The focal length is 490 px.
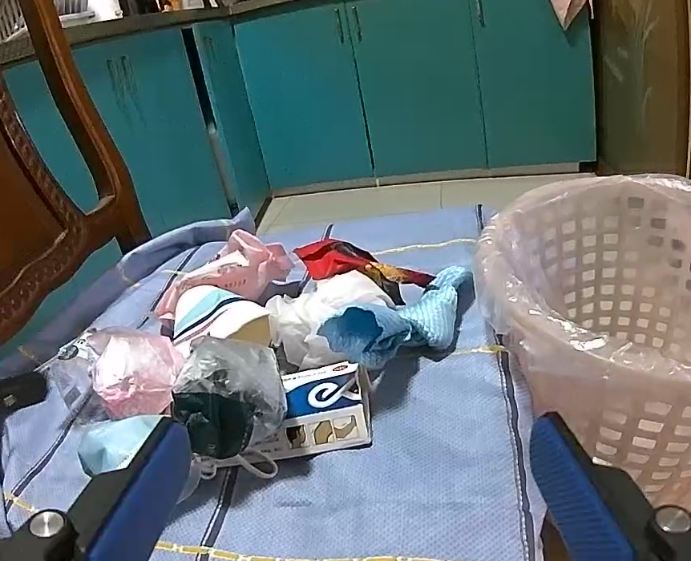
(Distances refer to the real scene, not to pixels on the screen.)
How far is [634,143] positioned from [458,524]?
1.40m

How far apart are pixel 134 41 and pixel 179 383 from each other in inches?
45.02

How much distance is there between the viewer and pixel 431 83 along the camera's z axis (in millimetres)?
1609

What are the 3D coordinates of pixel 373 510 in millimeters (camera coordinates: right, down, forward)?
(13, 111, 221)

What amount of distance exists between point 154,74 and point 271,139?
0.70 meters

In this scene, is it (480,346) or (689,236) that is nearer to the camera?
(480,346)

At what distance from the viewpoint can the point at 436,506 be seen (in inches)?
8.45

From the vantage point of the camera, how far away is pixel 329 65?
1631 millimetres

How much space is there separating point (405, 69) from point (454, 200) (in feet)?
1.61

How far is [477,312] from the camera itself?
13.49 inches

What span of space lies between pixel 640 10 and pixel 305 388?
4.343 ft

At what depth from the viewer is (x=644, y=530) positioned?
6.8 cm

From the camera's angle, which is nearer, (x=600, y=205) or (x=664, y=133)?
(x=600, y=205)

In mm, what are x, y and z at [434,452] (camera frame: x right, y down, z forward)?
(46, 90, 246)

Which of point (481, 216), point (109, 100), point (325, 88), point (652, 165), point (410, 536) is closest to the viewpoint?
point (410, 536)

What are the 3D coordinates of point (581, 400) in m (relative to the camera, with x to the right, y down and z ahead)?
(0.139, 0.070, 0.262)

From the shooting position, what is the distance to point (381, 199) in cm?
175.1

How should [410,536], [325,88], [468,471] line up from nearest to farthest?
[410,536]
[468,471]
[325,88]

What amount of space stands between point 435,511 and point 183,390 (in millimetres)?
135

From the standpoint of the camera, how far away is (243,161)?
1655mm

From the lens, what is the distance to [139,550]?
0.08 meters

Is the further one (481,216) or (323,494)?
(481,216)

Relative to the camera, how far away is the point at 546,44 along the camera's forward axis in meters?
1.45
